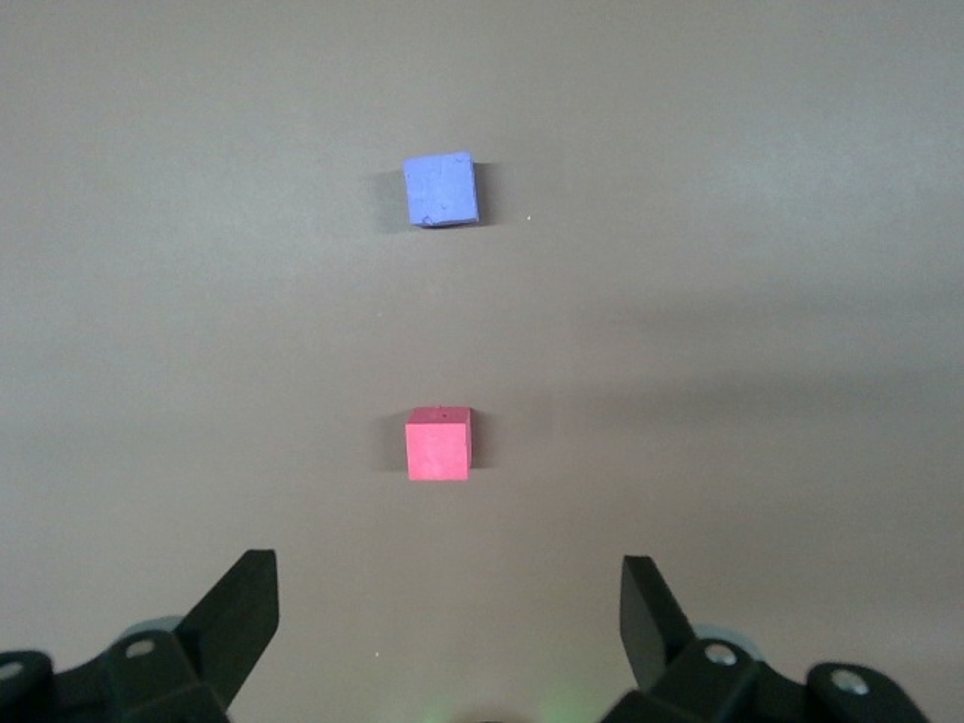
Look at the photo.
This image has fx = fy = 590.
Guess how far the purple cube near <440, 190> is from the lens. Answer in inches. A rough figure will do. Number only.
21
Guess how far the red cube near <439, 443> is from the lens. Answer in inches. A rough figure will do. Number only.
23
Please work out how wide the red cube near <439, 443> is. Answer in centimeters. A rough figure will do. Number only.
7
